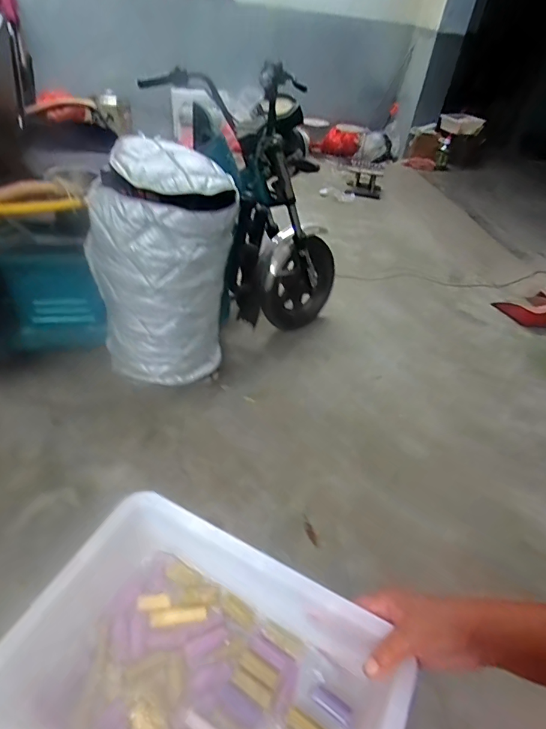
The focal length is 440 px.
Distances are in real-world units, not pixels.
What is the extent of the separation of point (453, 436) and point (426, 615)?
4.732 feet

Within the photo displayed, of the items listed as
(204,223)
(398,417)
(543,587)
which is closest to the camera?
(204,223)

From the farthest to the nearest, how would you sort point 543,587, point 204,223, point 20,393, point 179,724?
point 20,393 > point 543,587 > point 204,223 > point 179,724

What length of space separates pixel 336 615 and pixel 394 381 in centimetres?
165.6

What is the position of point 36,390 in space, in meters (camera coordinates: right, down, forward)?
(-0.886, 0.096, 1.636)

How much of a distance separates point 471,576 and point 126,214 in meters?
1.37

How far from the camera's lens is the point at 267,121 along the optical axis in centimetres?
149.8

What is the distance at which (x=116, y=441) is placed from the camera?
168.4 cm

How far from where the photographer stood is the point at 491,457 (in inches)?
64.67

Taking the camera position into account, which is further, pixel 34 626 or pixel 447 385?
pixel 447 385

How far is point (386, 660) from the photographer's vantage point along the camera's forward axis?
0.36m

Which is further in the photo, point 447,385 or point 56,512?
point 447,385

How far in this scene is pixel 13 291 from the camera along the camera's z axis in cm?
140.7

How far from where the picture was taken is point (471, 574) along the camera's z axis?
1268mm

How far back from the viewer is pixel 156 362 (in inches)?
54.64

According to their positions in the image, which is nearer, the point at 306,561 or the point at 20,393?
the point at 306,561

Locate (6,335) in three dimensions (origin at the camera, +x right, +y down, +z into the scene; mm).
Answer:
(-908, -99, 1483)

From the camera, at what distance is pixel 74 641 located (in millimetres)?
424

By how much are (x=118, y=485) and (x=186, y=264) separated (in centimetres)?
73.5

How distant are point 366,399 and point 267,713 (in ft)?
5.48

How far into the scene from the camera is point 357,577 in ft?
4.36

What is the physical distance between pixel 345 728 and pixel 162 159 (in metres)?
1.13

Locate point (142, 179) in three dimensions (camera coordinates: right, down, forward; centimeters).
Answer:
(-30.9, -43.7, 103.3)
